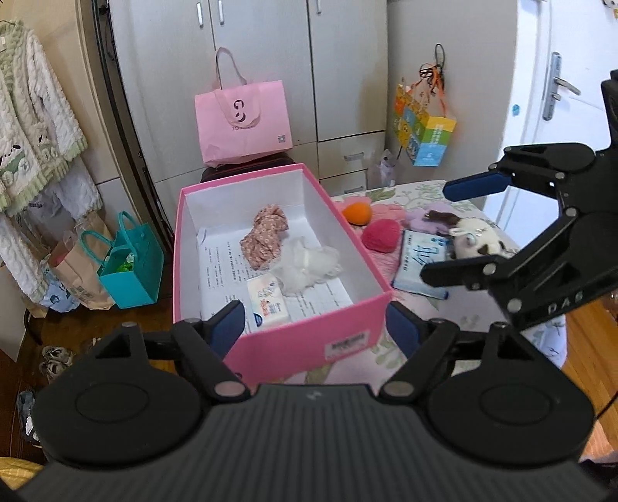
Moving the orange ball over to the pink scrunchie requires a horizontal shift in the frame to the left.
The red plush heart, compared to the pink scrunchie, appears on the right side in the image.
In the frame, the red plush heart relative to the pink box at pixel column 217, row 211 is on the right.
